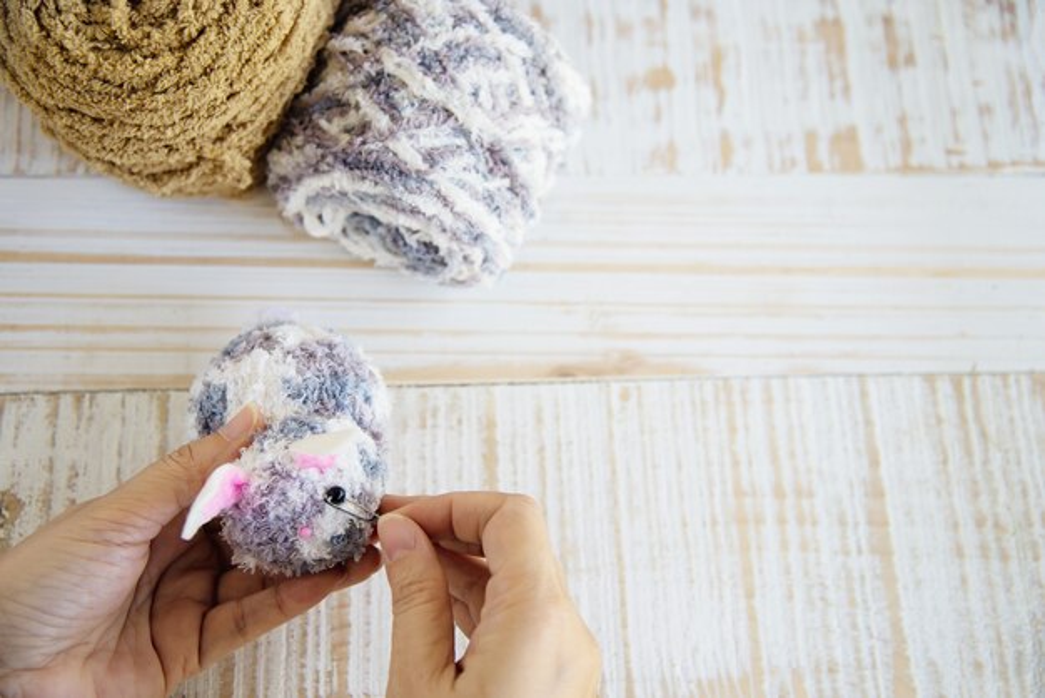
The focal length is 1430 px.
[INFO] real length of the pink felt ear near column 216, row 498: 3.3 centimeters
